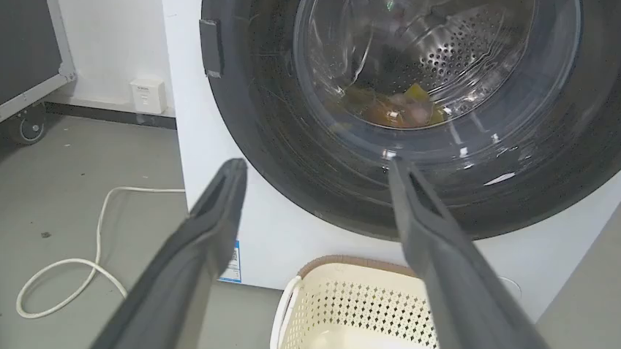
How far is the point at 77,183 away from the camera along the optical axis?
930mm

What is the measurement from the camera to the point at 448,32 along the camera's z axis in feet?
1.344

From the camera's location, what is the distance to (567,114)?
376mm

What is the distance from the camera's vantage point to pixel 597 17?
0.323 m

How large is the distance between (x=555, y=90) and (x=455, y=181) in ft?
0.502

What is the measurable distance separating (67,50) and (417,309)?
1.162 metres

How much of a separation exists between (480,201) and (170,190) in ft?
2.421

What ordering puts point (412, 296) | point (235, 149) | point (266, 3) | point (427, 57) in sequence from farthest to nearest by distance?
point (412, 296)
point (235, 149)
point (427, 57)
point (266, 3)

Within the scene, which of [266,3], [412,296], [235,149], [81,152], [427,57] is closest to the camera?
[266,3]

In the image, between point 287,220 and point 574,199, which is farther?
point 287,220

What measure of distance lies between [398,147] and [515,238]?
225 millimetres

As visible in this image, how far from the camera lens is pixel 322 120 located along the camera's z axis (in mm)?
468

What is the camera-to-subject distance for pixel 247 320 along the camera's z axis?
65.1 centimetres

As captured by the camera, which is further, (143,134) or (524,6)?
(143,134)

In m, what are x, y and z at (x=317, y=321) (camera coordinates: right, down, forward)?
(0.011, 0.251, 0.633)

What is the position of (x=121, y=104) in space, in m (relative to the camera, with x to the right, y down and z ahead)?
(-0.605, -0.223, 1.146)

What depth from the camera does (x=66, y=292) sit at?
0.678 meters

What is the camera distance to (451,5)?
1.279 feet

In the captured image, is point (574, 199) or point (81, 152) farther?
point (81, 152)

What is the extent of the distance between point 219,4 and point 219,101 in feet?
0.368

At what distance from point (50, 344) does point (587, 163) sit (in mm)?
816

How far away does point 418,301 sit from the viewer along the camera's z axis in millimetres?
580

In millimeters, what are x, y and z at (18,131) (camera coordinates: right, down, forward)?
(-832, -123, 1016)
